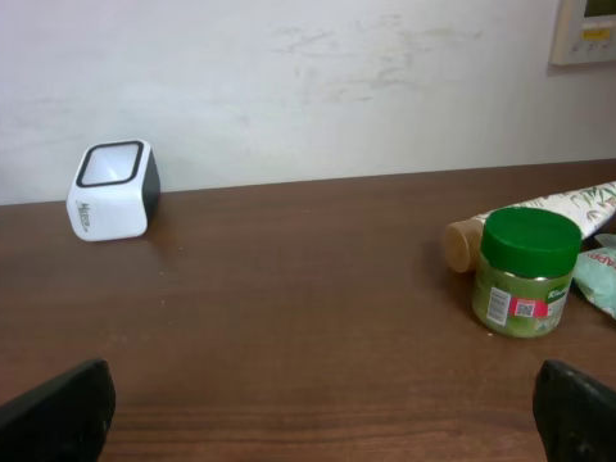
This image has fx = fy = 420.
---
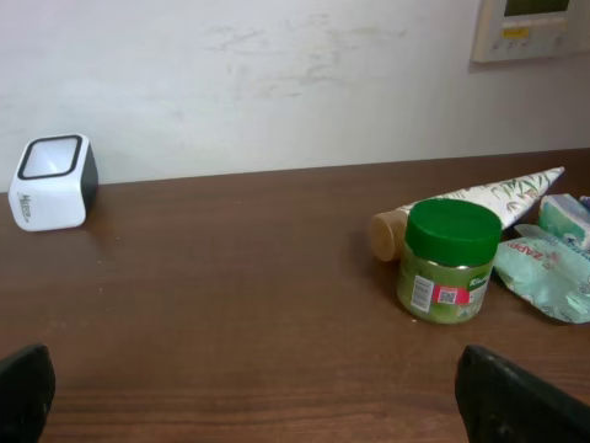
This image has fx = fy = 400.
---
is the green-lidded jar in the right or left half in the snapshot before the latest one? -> right
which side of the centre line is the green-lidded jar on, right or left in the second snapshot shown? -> right
